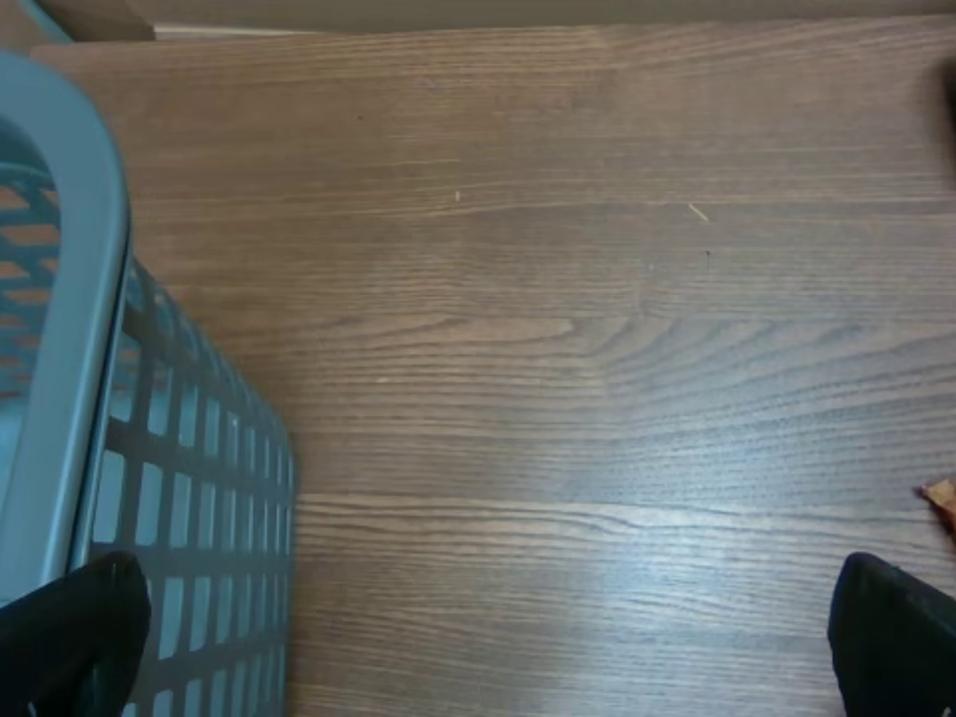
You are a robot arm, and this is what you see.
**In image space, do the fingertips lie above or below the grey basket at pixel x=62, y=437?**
below

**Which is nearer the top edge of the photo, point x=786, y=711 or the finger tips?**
the finger tips

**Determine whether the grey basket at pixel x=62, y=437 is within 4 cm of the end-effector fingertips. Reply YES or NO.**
NO

